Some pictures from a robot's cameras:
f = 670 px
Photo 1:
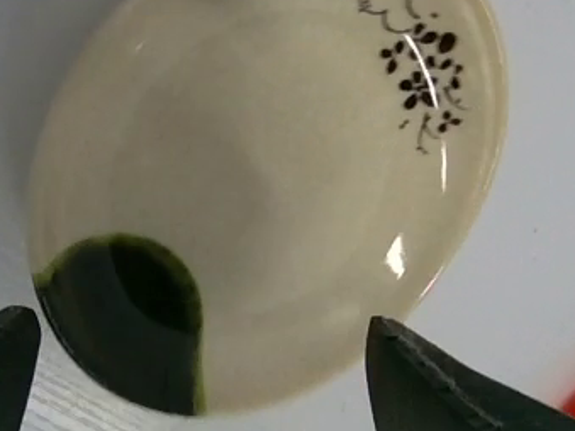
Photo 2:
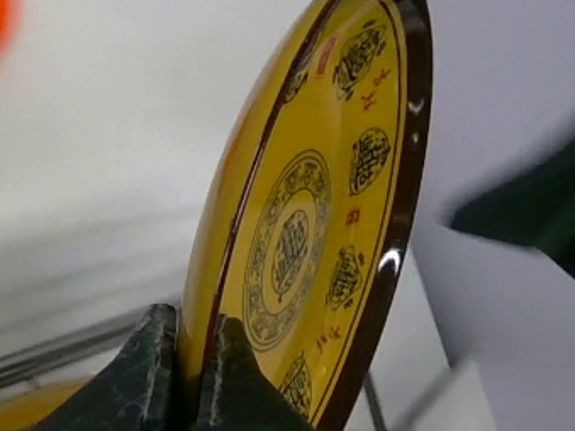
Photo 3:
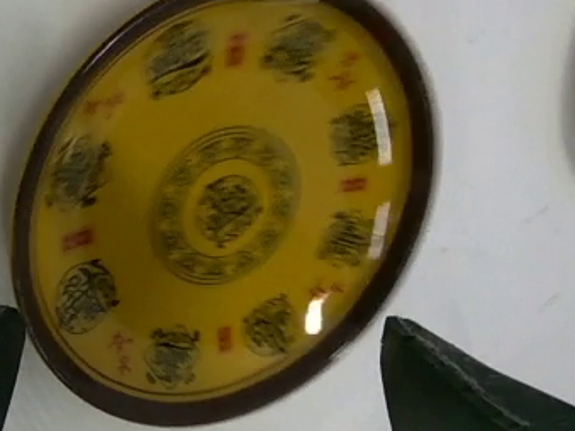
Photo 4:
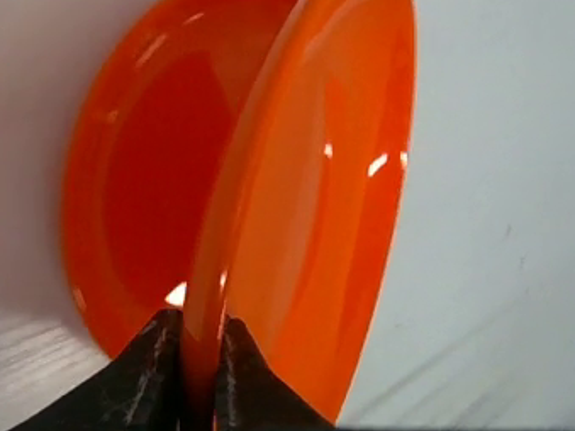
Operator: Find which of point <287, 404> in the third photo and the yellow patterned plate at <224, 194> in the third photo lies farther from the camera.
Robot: Point <287, 404> in the third photo
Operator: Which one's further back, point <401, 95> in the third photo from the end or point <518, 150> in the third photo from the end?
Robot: Point <518, 150> in the third photo from the end
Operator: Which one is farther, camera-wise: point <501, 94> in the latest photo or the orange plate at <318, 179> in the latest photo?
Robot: Point <501, 94> in the latest photo
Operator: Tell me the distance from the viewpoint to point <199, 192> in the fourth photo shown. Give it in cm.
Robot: 22.6 centimeters
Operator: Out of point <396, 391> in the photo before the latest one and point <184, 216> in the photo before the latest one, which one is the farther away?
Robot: Point <184, 216> in the photo before the latest one
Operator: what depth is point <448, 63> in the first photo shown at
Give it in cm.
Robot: 22.0 centimeters
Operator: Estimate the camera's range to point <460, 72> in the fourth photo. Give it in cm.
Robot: 34.5 centimeters
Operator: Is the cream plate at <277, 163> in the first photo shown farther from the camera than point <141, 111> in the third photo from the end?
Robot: No
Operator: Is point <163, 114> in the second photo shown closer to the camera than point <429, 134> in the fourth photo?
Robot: No
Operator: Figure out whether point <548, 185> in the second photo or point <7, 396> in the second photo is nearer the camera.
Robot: Point <548, 185> in the second photo
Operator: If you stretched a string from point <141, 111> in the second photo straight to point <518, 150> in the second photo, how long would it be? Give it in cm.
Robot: 44.7 centimeters
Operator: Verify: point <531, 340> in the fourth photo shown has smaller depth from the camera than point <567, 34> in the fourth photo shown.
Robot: No
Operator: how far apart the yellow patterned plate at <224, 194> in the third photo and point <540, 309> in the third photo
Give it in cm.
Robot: 22.8 centimeters
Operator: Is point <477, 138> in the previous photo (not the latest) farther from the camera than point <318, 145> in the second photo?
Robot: Yes
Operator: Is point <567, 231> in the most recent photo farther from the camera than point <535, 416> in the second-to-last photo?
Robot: Yes
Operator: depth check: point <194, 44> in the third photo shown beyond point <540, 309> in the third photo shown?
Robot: No
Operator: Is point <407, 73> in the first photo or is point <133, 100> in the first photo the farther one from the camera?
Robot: Point <407, 73> in the first photo
